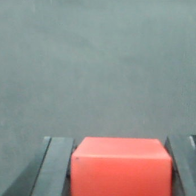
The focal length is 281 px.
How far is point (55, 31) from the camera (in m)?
0.777
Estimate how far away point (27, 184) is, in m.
0.086
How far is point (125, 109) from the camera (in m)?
0.526
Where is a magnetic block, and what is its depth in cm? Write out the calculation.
Location: (121, 182)
Endpoints: (70, 180), (171, 180)
Apparent size = 171 - 70 = 101 px
Actual size: about 3.4 cm
Distance = focal length * actual size / apparent size = 281 * 3.4 / 101 = 9.5 cm
